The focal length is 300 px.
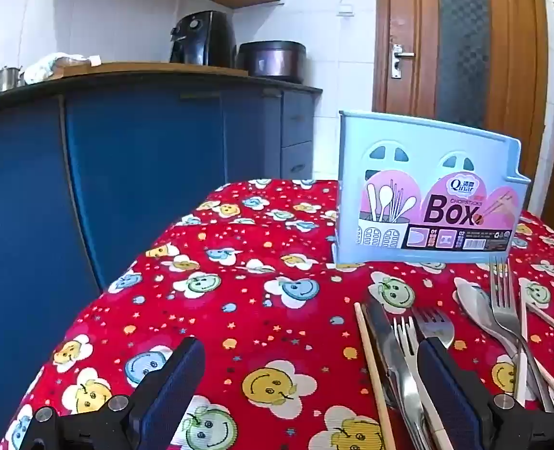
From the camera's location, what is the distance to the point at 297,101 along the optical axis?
122.2cm

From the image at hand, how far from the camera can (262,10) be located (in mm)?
1336

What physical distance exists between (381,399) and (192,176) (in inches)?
27.12

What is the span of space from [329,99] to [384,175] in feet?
4.361

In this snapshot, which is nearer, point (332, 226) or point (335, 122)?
point (332, 226)

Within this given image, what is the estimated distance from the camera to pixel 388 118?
0.675ft

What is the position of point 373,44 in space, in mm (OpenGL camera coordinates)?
(428, 894, -1200)

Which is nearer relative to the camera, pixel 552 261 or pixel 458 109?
pixel 552 261

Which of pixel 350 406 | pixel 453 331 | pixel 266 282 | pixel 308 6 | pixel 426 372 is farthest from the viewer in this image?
pixel 308 6

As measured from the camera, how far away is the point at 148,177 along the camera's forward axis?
1.938 feet

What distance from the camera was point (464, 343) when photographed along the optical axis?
0.154m

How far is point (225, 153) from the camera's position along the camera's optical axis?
840mm

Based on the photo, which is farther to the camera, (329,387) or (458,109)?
(458,109)

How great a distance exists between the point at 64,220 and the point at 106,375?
0.397m

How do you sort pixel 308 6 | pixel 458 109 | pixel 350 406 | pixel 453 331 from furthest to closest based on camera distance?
1. pixel 308 6
2. pixel 458 109
3. pixel 453 331
4. pixel 350 406

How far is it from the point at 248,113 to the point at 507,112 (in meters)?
1.175

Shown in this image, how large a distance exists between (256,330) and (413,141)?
181mm

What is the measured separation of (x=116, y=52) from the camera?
86.6cm

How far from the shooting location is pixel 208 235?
1.091 ft

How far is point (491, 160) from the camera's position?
20.1 centimetres

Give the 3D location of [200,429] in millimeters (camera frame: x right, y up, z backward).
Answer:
(-41, -97, -117)

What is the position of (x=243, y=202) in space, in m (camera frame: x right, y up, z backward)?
(-0.049, 0.033, -0.432)

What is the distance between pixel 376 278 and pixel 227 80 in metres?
0.734
